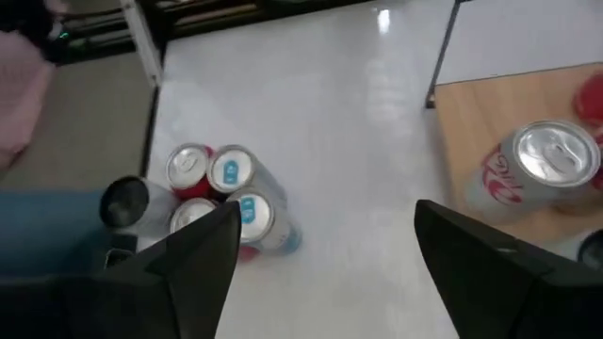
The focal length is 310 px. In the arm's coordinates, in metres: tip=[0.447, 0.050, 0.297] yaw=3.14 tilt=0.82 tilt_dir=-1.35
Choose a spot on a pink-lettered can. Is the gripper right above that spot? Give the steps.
Pink-lettered can: at (534, 173)
Spot straight below the gripper: (363, 283)
Offset right in the picture ~ 0.135 m
Offset up in the picture ~ 0.060 m
Picture right, in the arm's axes = (cos(yaw), sin(yaw)) = (cos(3.14), sin(3.14)) = (-1.000, 0.002)
Picture up, in the arm's axes = (-sin(yaw), cos(yaw)) = (-0.002, -1.000)
Move = offset right * picture right + offset up * picture up = 0.135 * (-1.000, 0.002) + 0.060 * (-0.002, -1.000) = (-0.135, -0.060) m
New position = tip + move = (0.447, 0.050) + (-0.135, -0.060) = (0.312, -0.010) m
Length of the move = sqrt((-0.135)**2 + (-0.060)**2) = 0.148 m
Lined up (within 0.02 m)? 0.148 >= 0.02, so no
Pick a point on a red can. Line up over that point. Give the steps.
Red can: at (589, 95)
Spot straight below the gripper: (363, 283)
Offset right in the picture ~ 0.259 m
Offset up in the picture ~ 0.179 m
Picture right, in the arm's axes = (cos(yaw), sin(yaw)) = (cos(3.14), sin(3.14)) = (-1.000, 0.002)
Picture up, in the arm's axes = (-sin(yaw), cos(yaw)) = (-0.002, -1.000)
Move = offset right * picture right + offset up * picture up = 0.259 * (-1.000, 0.002) + 0.179 * (-0.002, -1.000) = (-0.259, -0.178) m
New position = tip + move = (0.447, 0.050) + (-0.259, -0.178) = (0.188, -0.128) m
Length of the move = sqrt((-0.259)**2 + (-0.178)**2) = 0.314 m
Lined up already (within 0.02 m)? 0.314 >= 0.02, so no
